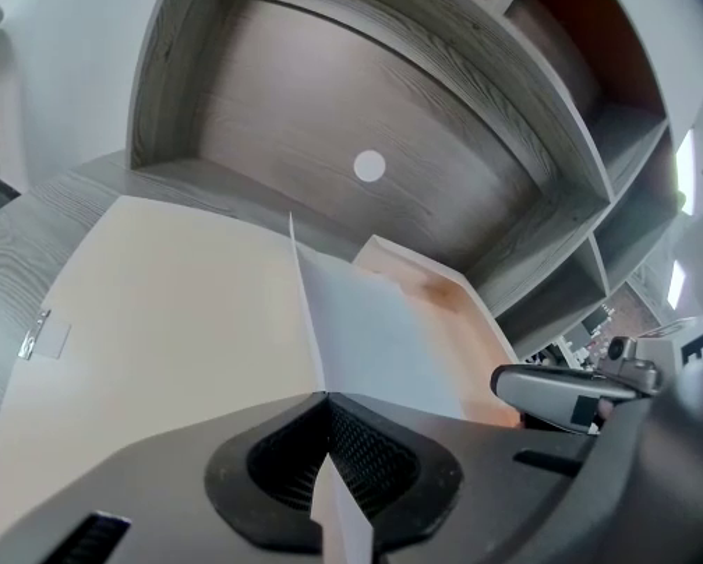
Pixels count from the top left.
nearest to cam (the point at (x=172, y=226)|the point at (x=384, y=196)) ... the point at (x=172, y=226)
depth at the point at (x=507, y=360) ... 26 cm
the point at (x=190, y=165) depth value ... 25 cm
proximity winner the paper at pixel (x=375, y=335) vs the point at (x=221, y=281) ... the point at (x=221, y=281)
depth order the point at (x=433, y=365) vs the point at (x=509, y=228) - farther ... the point at (x=509, y=228)
